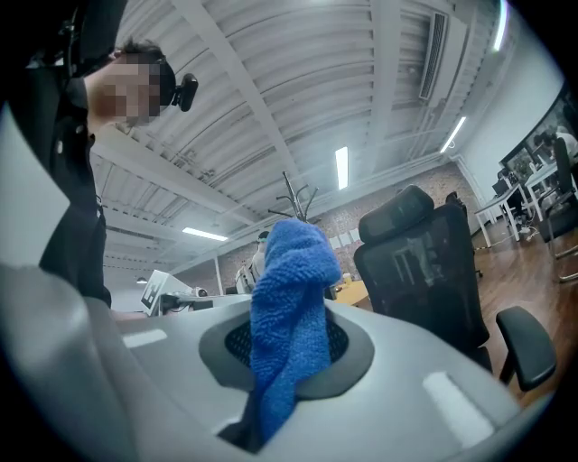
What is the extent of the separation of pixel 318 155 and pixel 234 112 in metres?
1.565

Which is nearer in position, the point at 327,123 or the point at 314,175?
the point at 327,123

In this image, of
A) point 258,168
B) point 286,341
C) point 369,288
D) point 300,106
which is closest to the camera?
point 286,341

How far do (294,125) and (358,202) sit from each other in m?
2.402

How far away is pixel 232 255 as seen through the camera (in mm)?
3921

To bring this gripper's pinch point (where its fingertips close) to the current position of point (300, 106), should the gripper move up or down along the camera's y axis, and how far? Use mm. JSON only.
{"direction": "up", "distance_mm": 1605}

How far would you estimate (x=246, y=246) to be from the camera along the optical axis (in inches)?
150.67

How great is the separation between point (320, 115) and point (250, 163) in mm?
1271

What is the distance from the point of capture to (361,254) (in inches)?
24.24

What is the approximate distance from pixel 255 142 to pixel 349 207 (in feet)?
8.622

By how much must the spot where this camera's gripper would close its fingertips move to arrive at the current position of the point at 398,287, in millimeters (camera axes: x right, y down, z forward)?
(442, 182, 331)

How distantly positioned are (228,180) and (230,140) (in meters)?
0.771

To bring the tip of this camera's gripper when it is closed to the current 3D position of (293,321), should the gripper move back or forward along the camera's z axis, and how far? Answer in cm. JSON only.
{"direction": "back", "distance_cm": 4.5}

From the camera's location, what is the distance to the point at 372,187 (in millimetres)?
3022

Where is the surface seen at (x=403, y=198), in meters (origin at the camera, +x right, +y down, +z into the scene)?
(0.477, -0.127, 0.473)

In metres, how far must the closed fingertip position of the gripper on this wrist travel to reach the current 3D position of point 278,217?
3.348

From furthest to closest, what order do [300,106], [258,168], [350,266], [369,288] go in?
[350,266] > [258,168] > [300,106] > [369,288]

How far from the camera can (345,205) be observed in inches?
130.84

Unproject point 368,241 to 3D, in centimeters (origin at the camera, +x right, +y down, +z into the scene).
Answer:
(36.5, 5.8, 58.9)

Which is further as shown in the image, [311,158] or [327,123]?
[311,158]

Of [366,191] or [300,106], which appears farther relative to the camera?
[366,191]

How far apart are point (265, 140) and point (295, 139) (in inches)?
18.02

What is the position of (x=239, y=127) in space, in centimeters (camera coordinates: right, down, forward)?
(-63.9, -128.3, 143.1)

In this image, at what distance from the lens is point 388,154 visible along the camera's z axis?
246.3 centimetres

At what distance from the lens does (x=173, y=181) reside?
1.486 metres

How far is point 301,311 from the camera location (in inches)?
2.52

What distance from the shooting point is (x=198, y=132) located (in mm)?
1272
